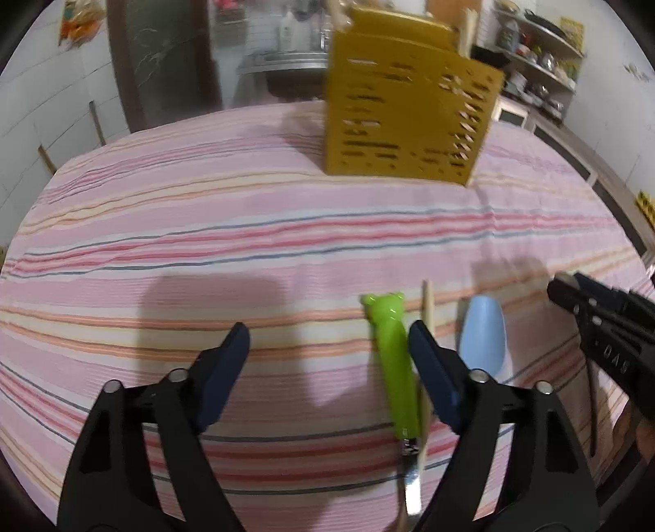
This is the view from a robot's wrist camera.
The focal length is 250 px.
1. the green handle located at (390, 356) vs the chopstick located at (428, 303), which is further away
chopstick
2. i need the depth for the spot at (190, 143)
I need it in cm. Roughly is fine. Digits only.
25
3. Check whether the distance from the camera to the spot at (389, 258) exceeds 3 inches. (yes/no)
Yes.
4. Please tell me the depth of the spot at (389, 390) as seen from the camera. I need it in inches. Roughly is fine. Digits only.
4
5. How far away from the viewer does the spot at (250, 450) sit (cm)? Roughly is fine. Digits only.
9
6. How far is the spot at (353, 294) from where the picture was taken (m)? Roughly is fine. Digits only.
0.14
